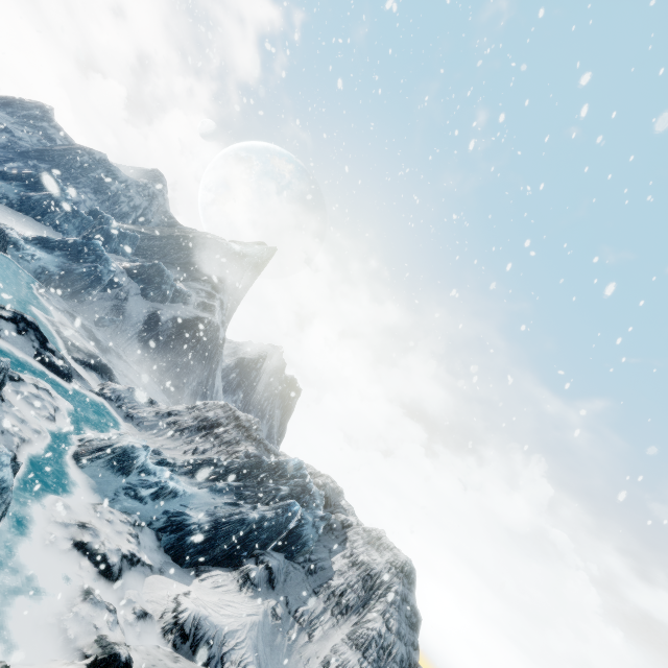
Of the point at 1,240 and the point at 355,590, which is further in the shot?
the point at 1,240

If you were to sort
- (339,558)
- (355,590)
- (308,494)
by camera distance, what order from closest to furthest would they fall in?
1. (355,590)
2. (339,558)
3. (308,494)

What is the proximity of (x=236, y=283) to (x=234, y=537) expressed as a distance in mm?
55949

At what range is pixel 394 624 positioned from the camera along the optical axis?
12008 millimetres

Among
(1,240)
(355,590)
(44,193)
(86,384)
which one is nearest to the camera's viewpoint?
(355,590)

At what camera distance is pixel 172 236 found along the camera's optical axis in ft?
194

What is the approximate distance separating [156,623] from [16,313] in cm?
1400

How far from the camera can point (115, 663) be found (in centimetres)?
598

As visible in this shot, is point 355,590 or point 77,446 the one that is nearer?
point 77,446

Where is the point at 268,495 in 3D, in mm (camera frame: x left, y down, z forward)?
(2980, 7367, 15258)

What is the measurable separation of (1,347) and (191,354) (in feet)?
97.6

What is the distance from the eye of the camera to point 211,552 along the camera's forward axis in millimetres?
11586

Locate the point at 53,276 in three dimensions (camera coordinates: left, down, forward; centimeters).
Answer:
(2539, -525, 3027)

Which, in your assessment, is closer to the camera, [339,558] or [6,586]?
[6,586]

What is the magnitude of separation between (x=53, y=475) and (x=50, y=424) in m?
2.36

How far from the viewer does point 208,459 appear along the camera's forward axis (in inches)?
627

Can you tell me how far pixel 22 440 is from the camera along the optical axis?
360 inches

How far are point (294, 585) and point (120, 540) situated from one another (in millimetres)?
6548

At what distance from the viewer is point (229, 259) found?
65.7 metres

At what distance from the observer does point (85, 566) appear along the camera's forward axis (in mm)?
7562

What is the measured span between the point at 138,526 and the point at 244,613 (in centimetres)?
418

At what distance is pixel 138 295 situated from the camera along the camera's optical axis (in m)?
40.2

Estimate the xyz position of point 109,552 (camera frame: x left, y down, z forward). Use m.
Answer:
(5.51, 5.36, 8.18)
